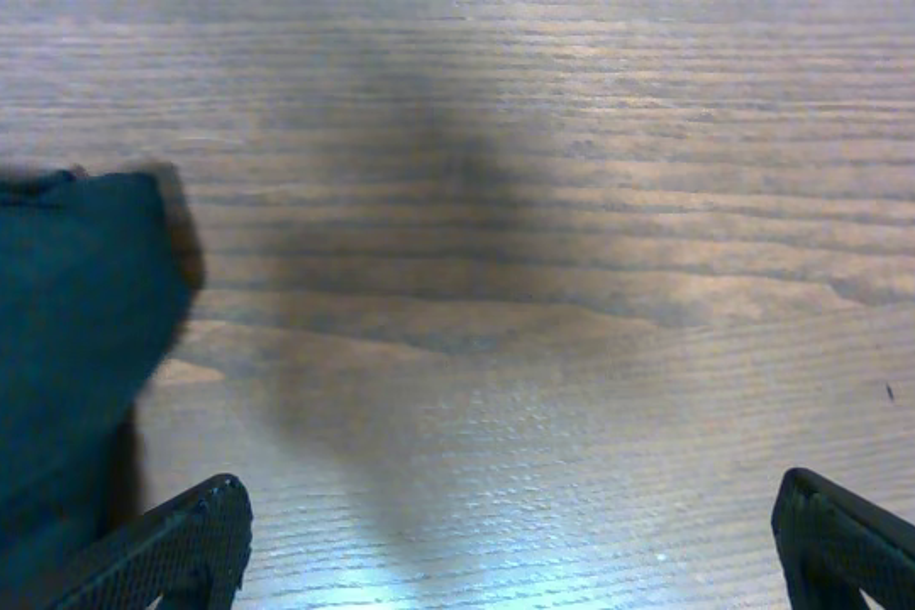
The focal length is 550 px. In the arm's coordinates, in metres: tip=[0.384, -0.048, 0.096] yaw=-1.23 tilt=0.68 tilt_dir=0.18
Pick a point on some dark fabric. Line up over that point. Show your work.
Dark fabric: at (73, 295)
Where the gripper would land: (458, 461)
Error right in the image: about -0.120 m
Error up in the image: about 0.049 m
Image right, in the arm's axes = (cos(yaw), sin(yaw)) = (cos(-1.23), sin(-1.23)) = (0.334, -0.942)
Image up, in the arm's axes = (-sin(yaw), cos(yaw)) = (0.942, 0.334)
Move = error right * image right + error up * image up = -0.120 * (0.334, -0.942) + 0.049 * (0.942, 0.334) = (0.006, 0.129) m
Target = tip + move = (0.384, -0.048) + (0.006, 0.129) = (0.390, 0.081) m
Length of the move = sqrt(0.006^2 + 0.129^2) = 0.129 m
Lined up already (within 0.02 m)? 0.129 >= 0.02, so no
